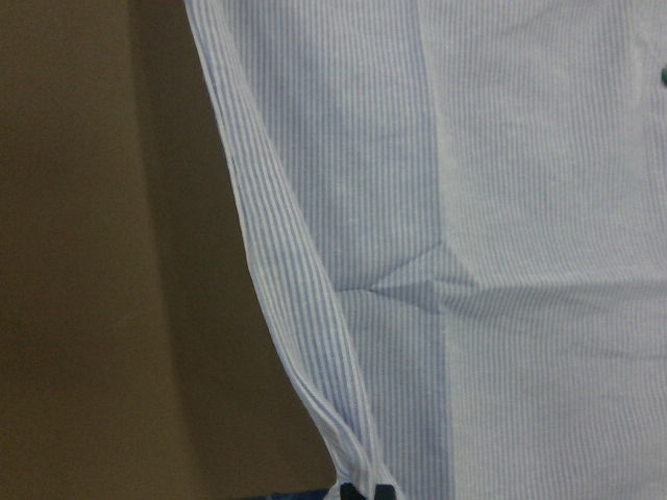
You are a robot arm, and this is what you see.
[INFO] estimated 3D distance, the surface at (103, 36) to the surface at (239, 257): 108 mm
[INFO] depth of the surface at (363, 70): 213 mm
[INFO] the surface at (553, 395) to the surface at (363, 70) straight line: 168 mm
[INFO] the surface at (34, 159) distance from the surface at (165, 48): 70 mm
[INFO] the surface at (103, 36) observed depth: 201 mm
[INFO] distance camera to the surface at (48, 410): 181 mm
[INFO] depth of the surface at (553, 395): 217 mm
